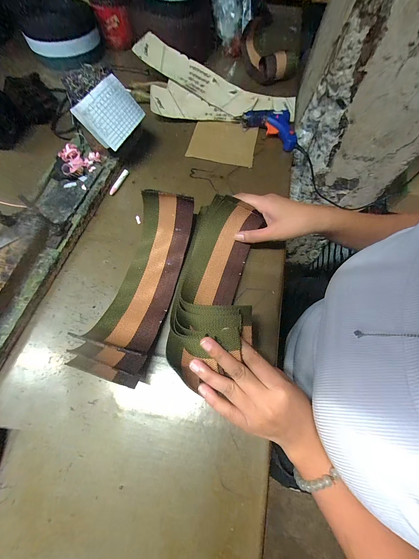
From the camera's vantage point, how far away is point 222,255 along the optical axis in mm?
346

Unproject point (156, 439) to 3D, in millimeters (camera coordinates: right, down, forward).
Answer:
(-62, 188, 262)

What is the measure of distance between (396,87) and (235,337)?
41.6 cm

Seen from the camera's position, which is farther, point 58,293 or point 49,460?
point 58,293

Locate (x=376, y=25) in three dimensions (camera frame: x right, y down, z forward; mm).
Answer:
(203, -308, 272)

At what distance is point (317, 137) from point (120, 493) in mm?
627

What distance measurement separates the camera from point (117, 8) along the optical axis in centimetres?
58.4

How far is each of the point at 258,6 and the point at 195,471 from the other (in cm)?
109.4

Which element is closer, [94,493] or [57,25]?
[94,493]

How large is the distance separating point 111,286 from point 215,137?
1.264ft

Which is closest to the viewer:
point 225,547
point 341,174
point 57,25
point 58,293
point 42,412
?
point 225,547

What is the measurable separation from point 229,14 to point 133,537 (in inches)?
39.89

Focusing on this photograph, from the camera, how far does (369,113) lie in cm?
35.0

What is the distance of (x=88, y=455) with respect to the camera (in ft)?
0.829

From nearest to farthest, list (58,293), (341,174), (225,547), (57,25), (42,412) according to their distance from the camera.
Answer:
(225,547)
(42,412)
(58,293)
(341,174)
(57,25)

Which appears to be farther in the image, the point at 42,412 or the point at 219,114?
the point at 219,114

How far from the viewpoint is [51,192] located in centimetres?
37.9

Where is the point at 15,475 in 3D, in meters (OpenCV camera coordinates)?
(-0.212, 0.214, 0.244)

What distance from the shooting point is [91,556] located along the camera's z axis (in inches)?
8.70

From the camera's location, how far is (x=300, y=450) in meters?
0.231

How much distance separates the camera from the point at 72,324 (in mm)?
310

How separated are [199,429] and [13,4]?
95.2 centimetres

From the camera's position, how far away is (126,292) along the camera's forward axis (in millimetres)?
322
